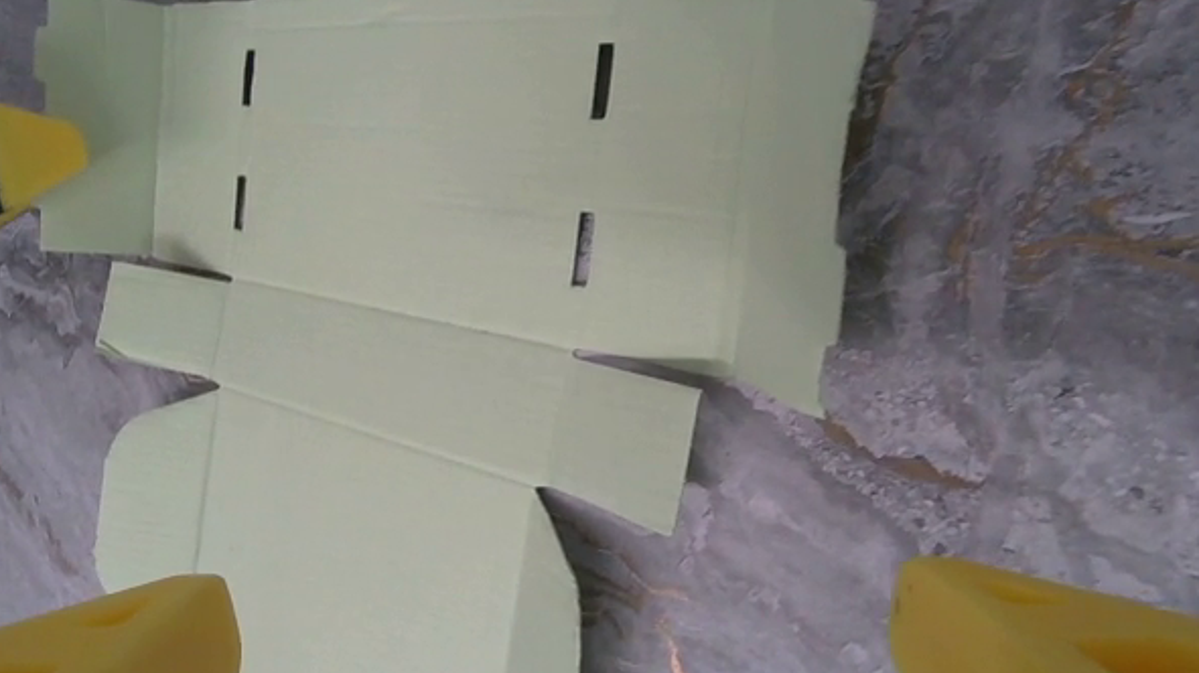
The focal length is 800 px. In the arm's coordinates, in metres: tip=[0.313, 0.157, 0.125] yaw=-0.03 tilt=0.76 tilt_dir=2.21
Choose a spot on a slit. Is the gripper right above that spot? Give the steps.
Slit: at (605, 47)
Spot straight below the gripper: (797, 499)
Offset right in the picture ≈ -0.044 m
Offset up in the picture ≈ 0.122 m
Picture right, in the arm's axes = (cos(yaw), sin(yaw)) = (cos(-0.03), sin(-0.03)) = (1.000, -0.030)
Picture up, in the arm's axes = (-sin(yaw), cos(yaw)) = (0.030, 1.000)
Move = offset right × picture right + offset up × picture up = -0.044 × (1.000, -0.030) + 0.122 × (0.030, 1.000) = (-0.040, 0.123) m
Goal = tip + move = (0.313, 0.157) + (-0.040, 0.123) = (0.273, 0.280) m
Length of the move = √((-0.040)² + 0.123²) = 0.129 m
Lined up (within 0.02 m)? 0.129 ≥ 0.02, so no
